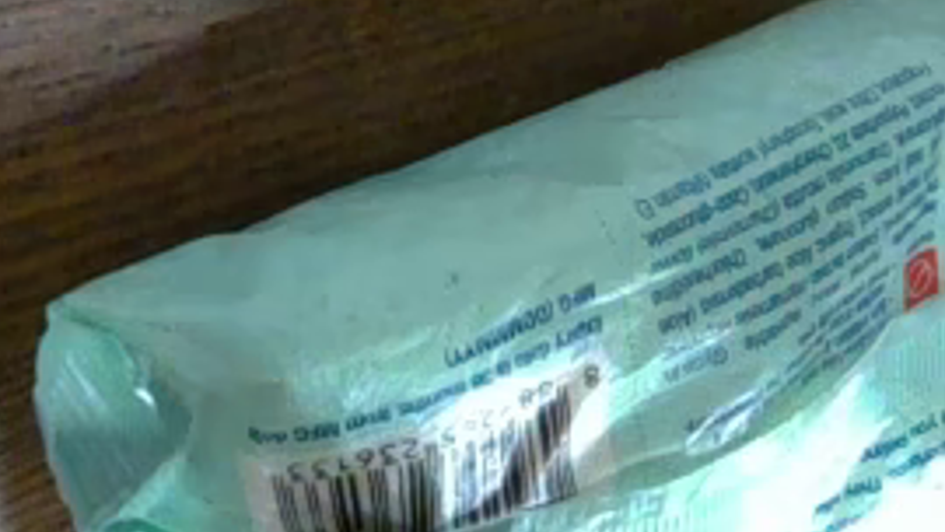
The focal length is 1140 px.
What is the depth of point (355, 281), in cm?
8.1
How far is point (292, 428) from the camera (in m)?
0.077
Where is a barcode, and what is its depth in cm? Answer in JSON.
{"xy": [393, 491], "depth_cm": 8.2}
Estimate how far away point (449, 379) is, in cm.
8.1
